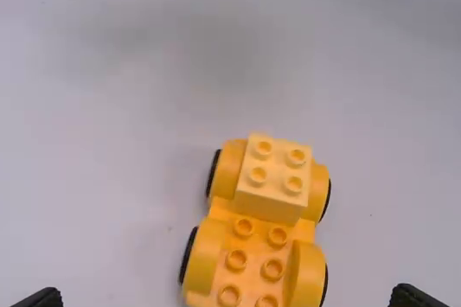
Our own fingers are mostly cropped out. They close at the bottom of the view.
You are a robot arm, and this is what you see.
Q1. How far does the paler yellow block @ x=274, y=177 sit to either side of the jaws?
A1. right: 2.2cm

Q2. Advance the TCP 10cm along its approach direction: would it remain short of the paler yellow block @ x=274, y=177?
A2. no

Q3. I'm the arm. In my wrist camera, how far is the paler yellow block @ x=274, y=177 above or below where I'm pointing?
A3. up: 0.8cm

